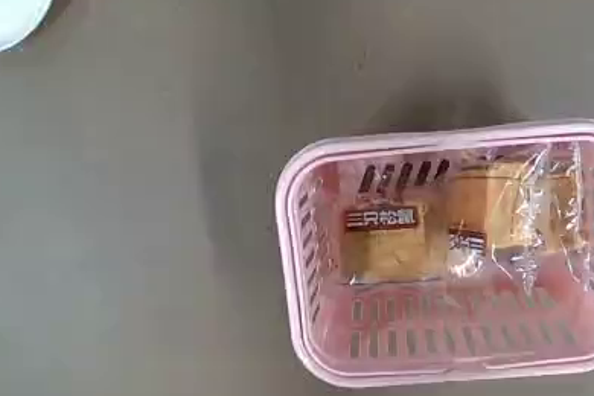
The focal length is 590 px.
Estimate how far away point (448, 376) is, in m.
0.484
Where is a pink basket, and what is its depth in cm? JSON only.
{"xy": [389, 332], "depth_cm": 53.1}
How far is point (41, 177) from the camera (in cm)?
60.1
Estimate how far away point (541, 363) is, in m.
0.480
